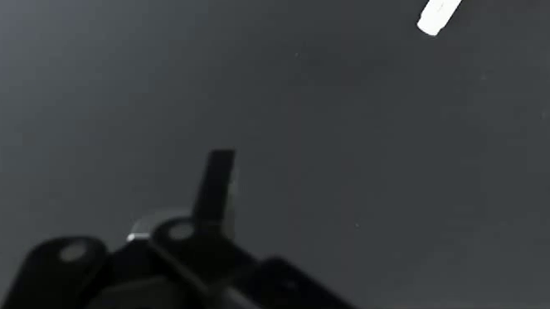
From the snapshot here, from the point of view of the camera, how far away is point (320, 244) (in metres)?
0.474

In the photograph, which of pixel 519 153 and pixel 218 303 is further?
pixel 519 153

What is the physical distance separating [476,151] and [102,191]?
26.8 cm

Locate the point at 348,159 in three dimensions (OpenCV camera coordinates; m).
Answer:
(0.052, 0.003, 0.429)

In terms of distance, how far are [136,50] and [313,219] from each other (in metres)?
0.181

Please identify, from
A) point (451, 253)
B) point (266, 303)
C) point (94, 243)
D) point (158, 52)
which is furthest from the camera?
point (451, 253)

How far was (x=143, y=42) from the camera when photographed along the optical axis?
380 millimetres

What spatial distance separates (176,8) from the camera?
1.203ft

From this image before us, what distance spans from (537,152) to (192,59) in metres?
0.248

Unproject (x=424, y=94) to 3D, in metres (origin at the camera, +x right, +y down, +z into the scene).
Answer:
(0.099, -0.040, 0.399)

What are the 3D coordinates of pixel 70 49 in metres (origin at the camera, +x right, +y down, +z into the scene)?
(-0.129, -0.067, 0.383)

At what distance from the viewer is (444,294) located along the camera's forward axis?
50.3 cm

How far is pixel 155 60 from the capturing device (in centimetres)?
38.8

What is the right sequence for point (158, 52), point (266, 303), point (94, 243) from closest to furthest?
point (266, 303)
point (94, 243)
point (158, 52)

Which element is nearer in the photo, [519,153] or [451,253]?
[519,153]

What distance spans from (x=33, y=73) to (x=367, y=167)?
9.19 inches

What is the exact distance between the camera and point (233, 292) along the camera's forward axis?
94 millimetres

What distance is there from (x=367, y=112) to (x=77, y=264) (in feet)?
1.049

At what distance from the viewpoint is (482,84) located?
0.394 m

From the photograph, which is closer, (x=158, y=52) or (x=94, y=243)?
(x=94, y=243)

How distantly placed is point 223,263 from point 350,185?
1.119ft

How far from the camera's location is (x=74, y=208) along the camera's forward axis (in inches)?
18.00

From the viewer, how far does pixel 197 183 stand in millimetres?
443
